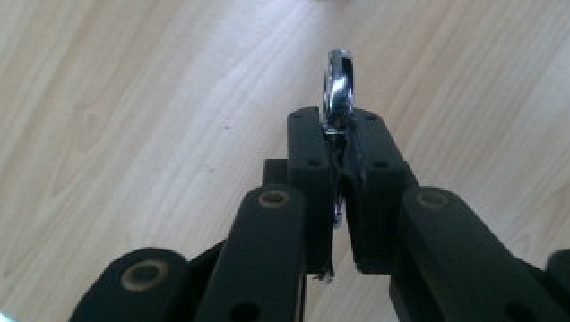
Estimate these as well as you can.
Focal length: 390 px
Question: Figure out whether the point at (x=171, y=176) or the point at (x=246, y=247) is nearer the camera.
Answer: The point at (x=246, y=247).

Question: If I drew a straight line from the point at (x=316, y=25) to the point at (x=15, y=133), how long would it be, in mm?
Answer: 229 mm.

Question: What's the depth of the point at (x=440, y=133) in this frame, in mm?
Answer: 256 mm.

